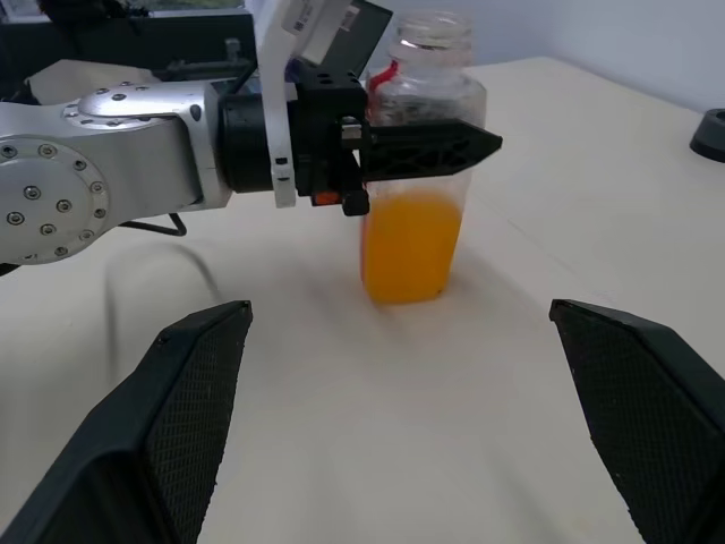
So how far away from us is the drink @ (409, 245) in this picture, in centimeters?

Roughly 26.4 centimeters.

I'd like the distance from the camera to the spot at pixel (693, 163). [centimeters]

Roughly 44.6 centimeters.

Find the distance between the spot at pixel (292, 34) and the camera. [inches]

Roughly 6.9 inches.

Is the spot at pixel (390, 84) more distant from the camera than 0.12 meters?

Yes.

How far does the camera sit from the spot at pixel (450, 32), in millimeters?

Roughly 199 millimeters.

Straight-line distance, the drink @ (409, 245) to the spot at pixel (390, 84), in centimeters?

Roughly 9.2 centimeters.

